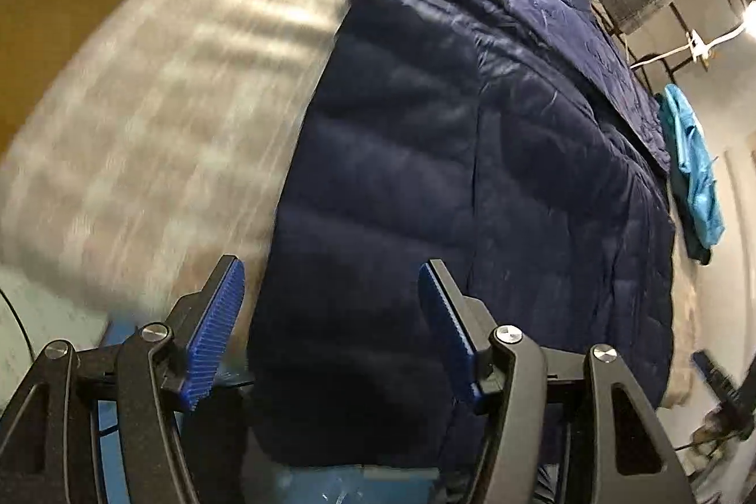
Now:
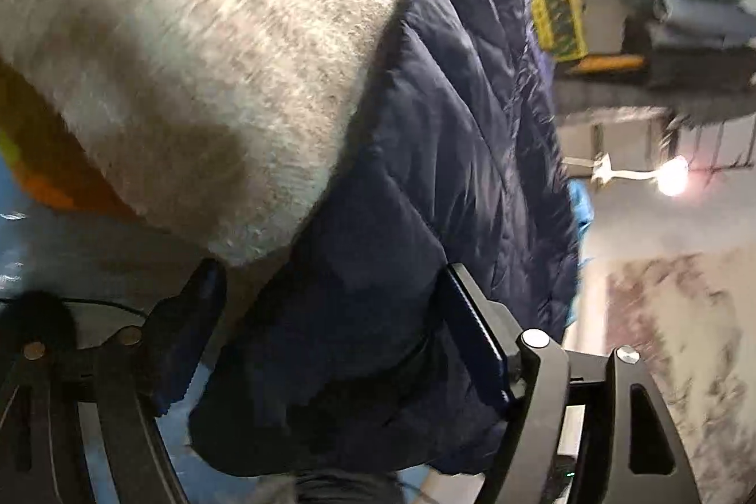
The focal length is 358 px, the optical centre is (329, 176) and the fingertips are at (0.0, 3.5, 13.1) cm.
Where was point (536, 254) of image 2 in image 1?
[582, 241]
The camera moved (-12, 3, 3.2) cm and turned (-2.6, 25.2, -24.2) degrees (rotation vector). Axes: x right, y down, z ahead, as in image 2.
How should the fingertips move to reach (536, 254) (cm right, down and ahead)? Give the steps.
Same point in image 1: (582, 241)
Lens distortion: large, but it has little effect on this depth
Without the rotation = (582, 241) rotated by (2.6, -25.2, 24.2) degrees = (360, 268)
Parallax in x = 360 − 536 = -176 px
Pixels from centre = 360 − 329 = 31 px
Depth = (focal length × move right − pixels from centre × move ahead) / parallax = (358 × (-12) − 31 × 3.2) / (-176) = (-4296 − 99.2) / (-176) = -4395.2 / (-176) = 25.0 cm
Right of the camera ≈ 16.9 cm
Down from the camera ≈ 6.3 cm
Offset = (right, down, depth) − fingertips = (16.9, 6.3, 25.0) − (0.0, 3.5, 13.1) = (16.9, 2.8, 11.9) cm
Between the fingers? no
